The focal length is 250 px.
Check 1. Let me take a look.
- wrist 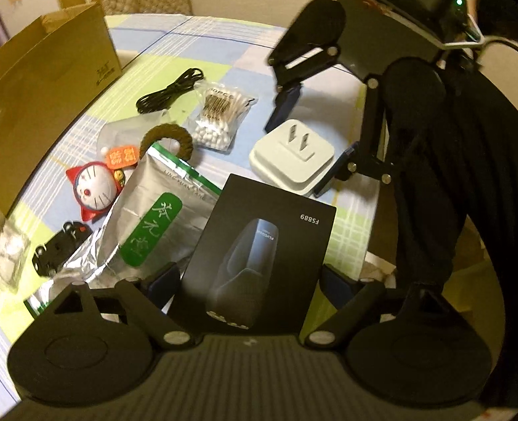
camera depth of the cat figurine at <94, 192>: 17 cm
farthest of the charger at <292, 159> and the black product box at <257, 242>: the charger
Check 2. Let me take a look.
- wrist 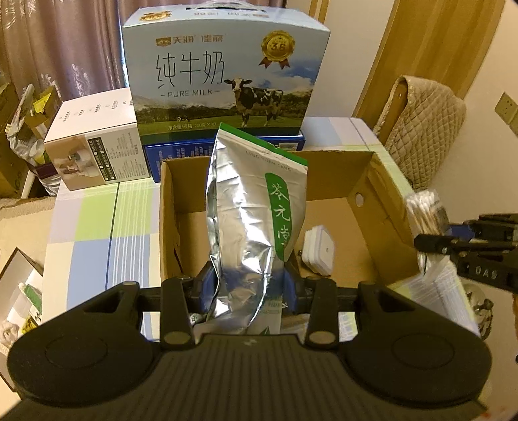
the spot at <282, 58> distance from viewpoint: 29 cm
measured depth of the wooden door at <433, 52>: 48 cm
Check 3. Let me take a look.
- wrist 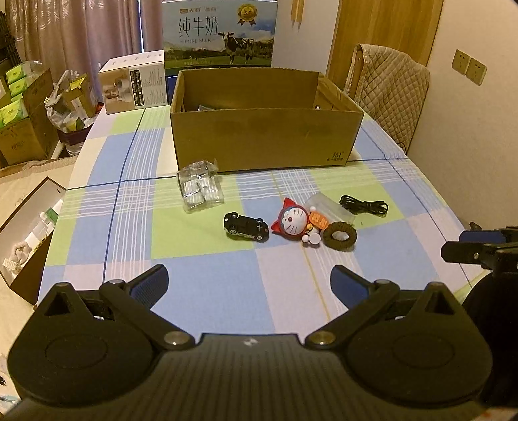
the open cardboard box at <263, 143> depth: 41 cm
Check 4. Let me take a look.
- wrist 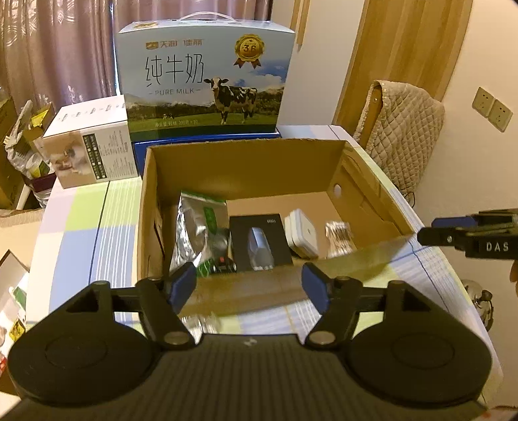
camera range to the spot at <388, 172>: 83 cm
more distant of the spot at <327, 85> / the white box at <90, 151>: the spot at <327, 85>
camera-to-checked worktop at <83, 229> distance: 36 cm
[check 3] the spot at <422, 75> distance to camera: 78 cm
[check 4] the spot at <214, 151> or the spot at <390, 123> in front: the spot at <214, 151>
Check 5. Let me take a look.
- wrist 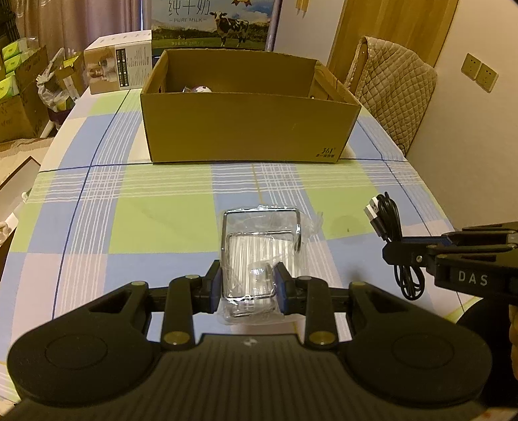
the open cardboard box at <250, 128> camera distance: 36 cm
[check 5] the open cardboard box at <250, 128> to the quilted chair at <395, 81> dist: 75 cm
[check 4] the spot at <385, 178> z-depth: 58 cm
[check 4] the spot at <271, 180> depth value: 44 cm
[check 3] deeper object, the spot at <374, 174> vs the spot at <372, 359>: the spot at <374, 174>
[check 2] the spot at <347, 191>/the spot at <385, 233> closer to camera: the spot at <385, 233>
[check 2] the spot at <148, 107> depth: 31 cm
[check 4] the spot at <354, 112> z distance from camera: 70 cm
